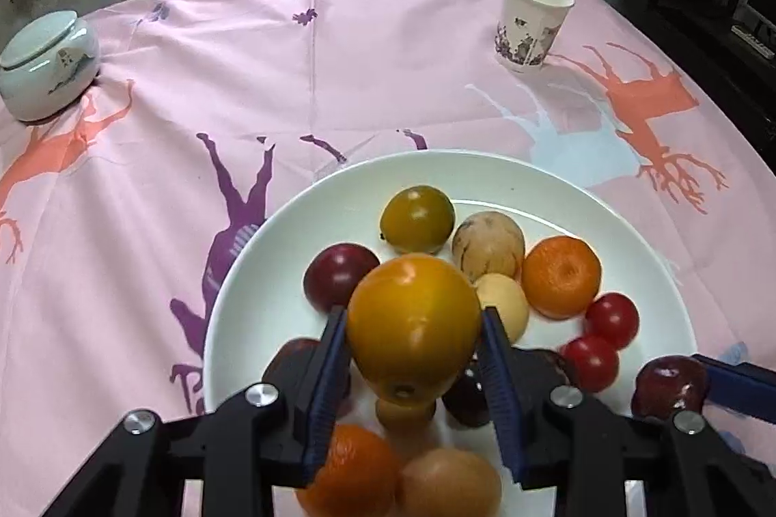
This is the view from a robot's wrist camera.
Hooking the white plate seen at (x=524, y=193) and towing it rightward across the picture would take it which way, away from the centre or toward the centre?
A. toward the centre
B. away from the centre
B. away from the centre

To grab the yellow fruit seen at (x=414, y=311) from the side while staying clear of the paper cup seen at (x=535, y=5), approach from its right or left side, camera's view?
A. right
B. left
B. left

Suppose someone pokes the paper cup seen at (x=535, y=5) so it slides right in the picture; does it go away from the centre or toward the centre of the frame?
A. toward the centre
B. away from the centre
B. away from the centre

